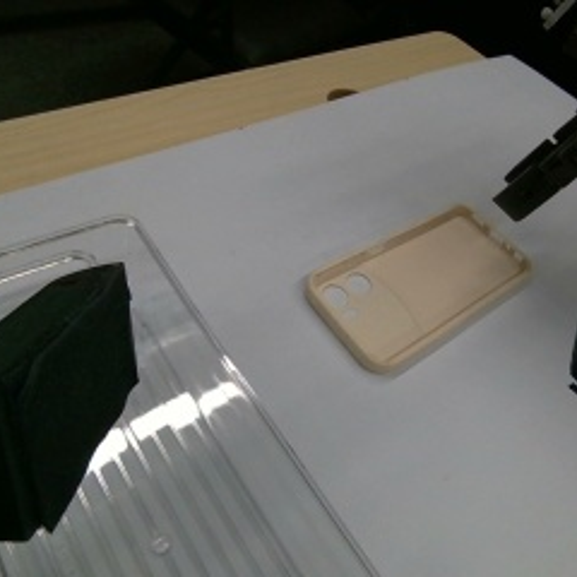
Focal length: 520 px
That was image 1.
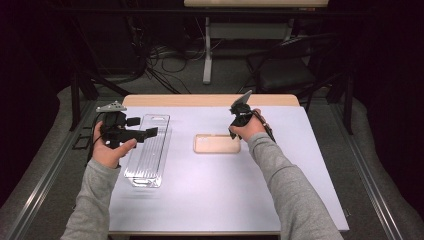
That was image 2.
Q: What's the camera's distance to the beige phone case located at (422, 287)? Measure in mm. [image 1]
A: Somewhere near 364 millimeters.
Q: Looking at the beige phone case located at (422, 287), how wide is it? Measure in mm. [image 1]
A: The beige phone case located at (422, 287): about 82 millimeters.
